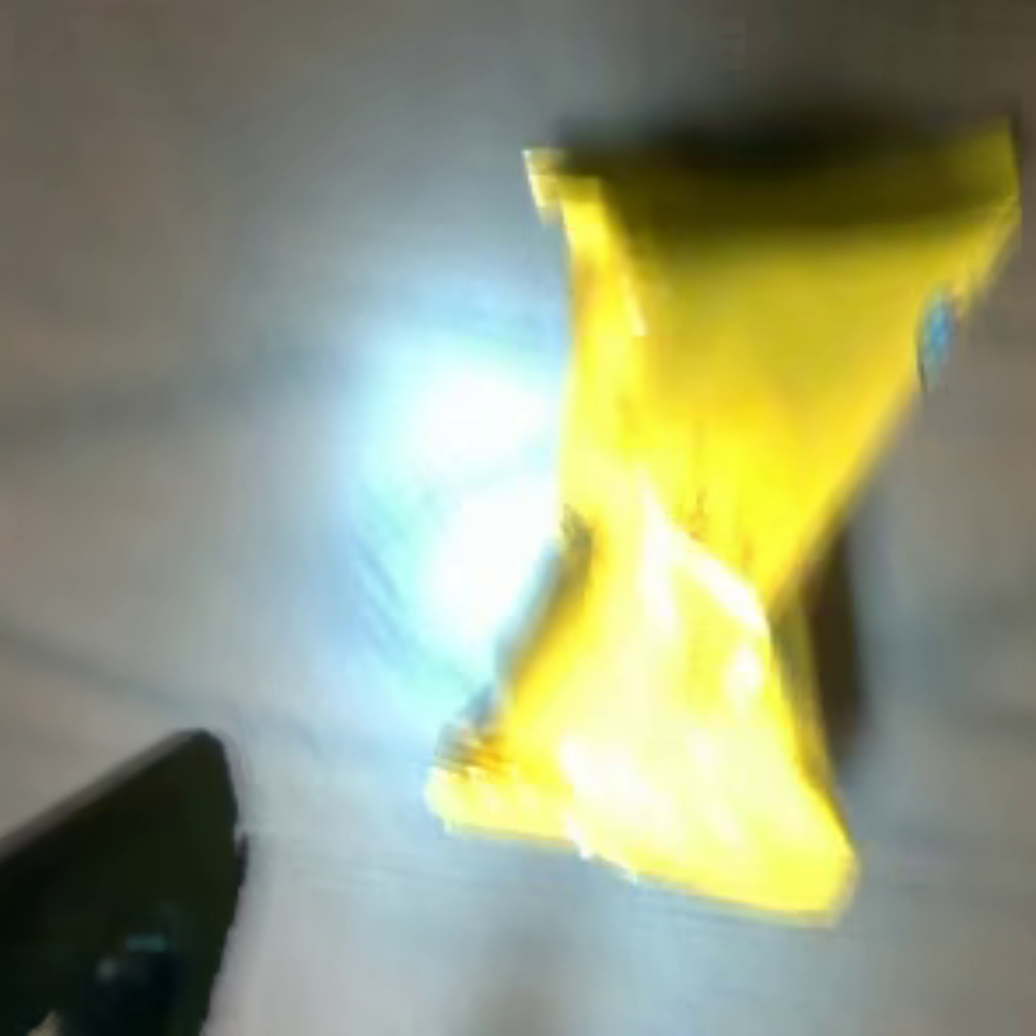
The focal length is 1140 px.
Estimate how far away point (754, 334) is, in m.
0.139
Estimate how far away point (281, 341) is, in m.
0.180
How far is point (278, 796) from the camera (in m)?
0.211
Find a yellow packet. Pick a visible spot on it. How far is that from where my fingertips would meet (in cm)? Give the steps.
Where the fingertips would meet: pixel (673, 817), depth ≈ 9.5 cm
Yellow packet: pixel (775, 285), depth ≈ 13.7 cm
Ahead = object depth - fingertip depth = 13.7 - 9.5 = 4.2 cm
Right of the fingertips ≈ 1.2 cm
Down from the fingertips ≈ -4.9 cm
Total distance = √(ahead² + right² + down²) = √(4.2² + 1.2² + (-4.9)²) = 6.6 cm
